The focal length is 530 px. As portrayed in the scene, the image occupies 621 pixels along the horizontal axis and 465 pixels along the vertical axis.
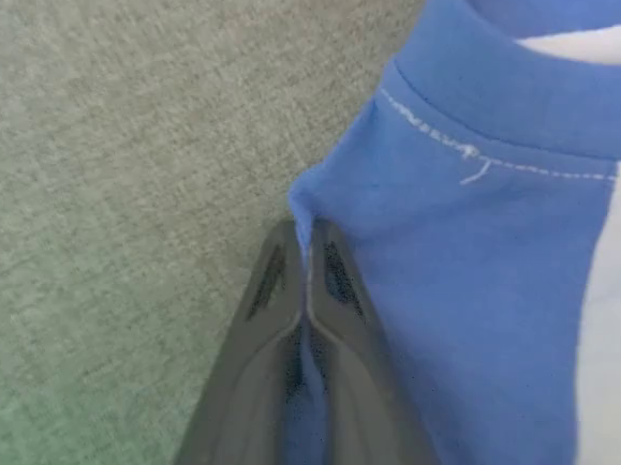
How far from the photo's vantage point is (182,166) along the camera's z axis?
0.345ft

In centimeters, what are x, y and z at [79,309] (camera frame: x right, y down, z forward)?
(-4.3, 1.4, 10.2)

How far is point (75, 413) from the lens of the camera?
0.331ft

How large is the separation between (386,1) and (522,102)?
1.48 inches

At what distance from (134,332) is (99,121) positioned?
0.04 m

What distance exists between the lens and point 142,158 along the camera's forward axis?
105 millimetres

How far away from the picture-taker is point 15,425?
0.328 feet

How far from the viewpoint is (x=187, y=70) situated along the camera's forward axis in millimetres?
107

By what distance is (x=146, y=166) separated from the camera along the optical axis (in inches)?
4.12

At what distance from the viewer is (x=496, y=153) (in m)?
0.11

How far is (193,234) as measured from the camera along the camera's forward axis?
0.10m

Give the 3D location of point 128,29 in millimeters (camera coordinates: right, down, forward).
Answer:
(-38, -42, 107)

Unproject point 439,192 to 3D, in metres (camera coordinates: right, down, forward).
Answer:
(0.025, -0.008, 0.105)

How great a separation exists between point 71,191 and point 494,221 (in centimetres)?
8.3

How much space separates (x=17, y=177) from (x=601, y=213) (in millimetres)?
115

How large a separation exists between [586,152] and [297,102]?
6.1 cm

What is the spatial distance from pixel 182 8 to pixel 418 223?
0.07 m

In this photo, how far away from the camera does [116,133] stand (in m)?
0.10
